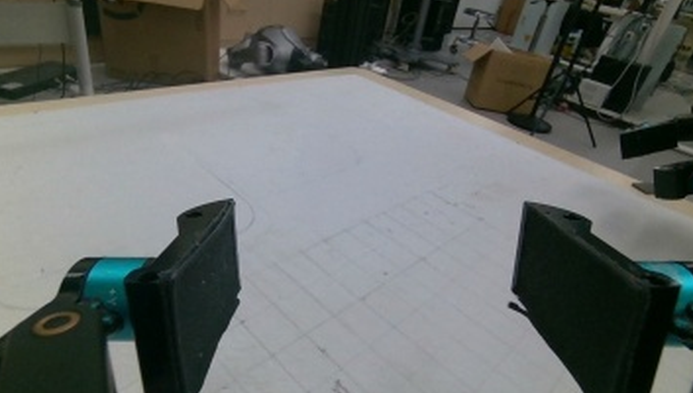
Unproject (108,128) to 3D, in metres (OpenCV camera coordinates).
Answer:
(-0.195, -0.055, 0.344)

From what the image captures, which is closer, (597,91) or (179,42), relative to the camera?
(179,42)

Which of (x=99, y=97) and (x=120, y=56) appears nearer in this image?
(x=99, y=97)

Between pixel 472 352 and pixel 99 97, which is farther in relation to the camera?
pixel 99 97

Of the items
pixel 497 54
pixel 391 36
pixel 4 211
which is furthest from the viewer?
pixel 391 36

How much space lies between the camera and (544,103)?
2.728m

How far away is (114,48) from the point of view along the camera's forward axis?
6.891 feet

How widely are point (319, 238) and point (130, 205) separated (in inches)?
4.69

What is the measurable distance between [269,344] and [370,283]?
0.070 meters

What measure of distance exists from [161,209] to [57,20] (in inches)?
71.24

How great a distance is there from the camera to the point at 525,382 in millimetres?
200

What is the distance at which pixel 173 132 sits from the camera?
35.7 centimetres

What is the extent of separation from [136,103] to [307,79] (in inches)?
8.91

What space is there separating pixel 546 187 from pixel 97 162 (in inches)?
14.70

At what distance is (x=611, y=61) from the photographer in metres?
2.974

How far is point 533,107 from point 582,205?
251.6 cm

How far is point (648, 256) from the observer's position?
1.055ft

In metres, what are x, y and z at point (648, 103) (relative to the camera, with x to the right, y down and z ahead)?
(2.312, -0.713, 3.315)

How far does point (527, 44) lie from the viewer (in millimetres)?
3558

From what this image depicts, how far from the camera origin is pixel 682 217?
392 millimetres

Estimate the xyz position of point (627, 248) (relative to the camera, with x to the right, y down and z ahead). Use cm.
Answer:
(21.3, 4.0, 32.5)

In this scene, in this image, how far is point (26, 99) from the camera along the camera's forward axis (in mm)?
1816

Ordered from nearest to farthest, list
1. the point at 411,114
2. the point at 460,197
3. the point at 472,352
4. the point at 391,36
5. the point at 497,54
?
the point at 472,352 → the point at 460,197 → the point at 411,114 → the point at 497,54 → the point at 391,36
